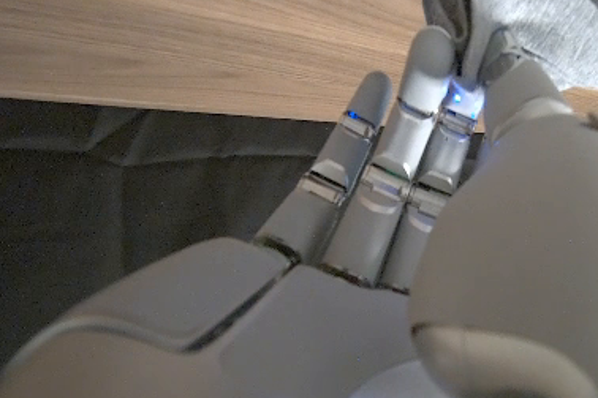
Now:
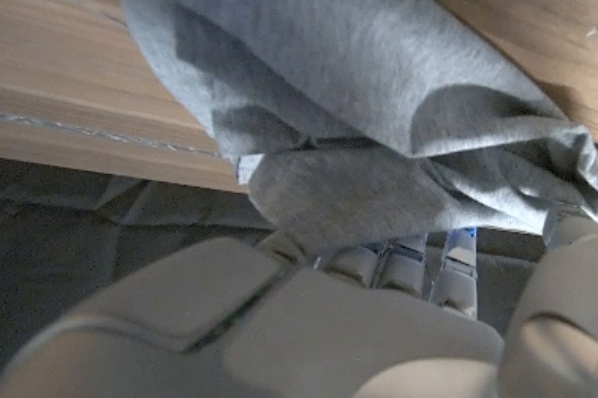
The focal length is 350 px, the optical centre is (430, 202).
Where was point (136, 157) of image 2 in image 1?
[140, 0]
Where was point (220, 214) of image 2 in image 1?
[239, 142]
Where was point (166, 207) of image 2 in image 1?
[174, 140]
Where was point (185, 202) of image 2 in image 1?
[196, 133]
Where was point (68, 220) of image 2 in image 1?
[55, 165]
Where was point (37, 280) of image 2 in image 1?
[27, 241]
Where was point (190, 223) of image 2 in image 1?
[206, 156]
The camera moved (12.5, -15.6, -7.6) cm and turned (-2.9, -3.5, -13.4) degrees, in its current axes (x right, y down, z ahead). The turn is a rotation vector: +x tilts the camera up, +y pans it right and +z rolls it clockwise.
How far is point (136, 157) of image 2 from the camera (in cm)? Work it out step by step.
Match in image 1: (140, 0)
Lens distortion: small, but non-square pixels can throw off triangulation
Estimated depth ≈ 34.1 cm
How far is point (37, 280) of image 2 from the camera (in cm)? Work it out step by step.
Match in image 1: (27, 241)
Lens distortion: small, but non-square pixels can throw off triangulation
Estimated depth ≈ 42.6 cm
